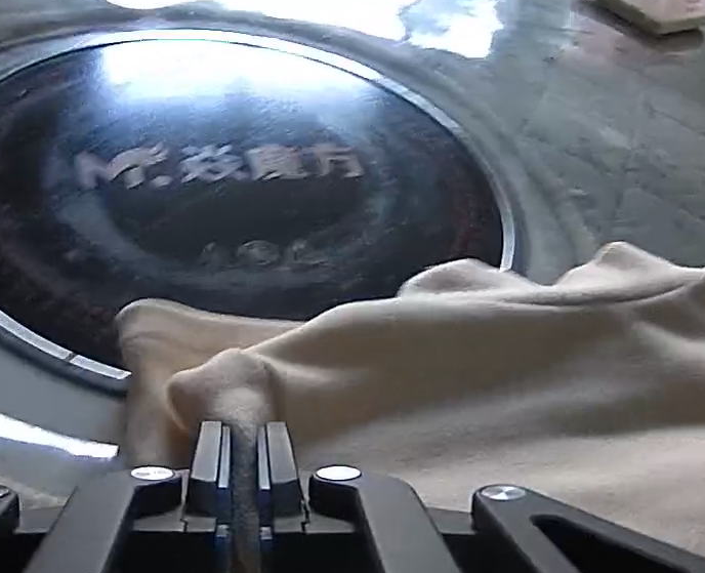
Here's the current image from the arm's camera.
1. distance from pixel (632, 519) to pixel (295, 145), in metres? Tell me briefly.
A string stretched from pixel (632, 519) to pixel (295, 145) would measure 0.206 metres.
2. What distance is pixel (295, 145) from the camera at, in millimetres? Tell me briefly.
From where the picture was taken, pixel (295, 145) is about 315 millimetres away.
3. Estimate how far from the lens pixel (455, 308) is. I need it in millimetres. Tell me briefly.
Looking through the camera, pixel (455, 308) is about 210 millimetres away.
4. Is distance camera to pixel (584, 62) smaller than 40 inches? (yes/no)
yes
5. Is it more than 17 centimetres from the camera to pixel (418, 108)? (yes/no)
yes
